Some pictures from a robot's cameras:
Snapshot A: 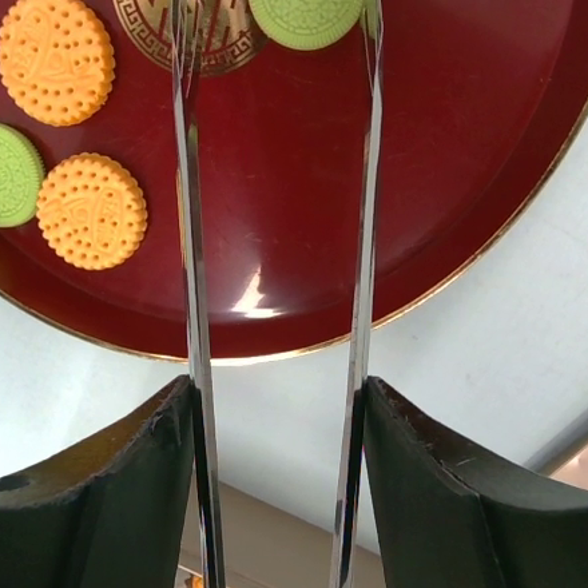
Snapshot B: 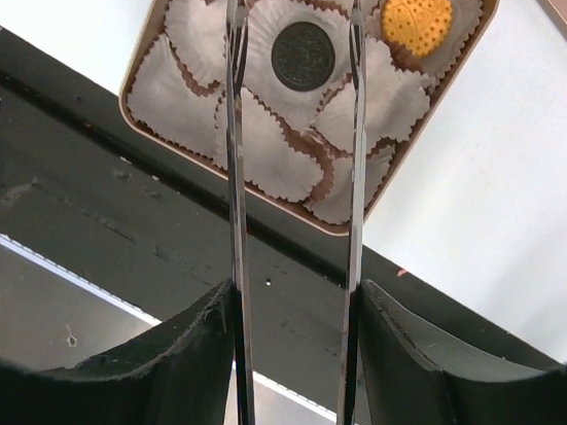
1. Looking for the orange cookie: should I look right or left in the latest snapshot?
right
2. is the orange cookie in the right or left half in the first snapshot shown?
left
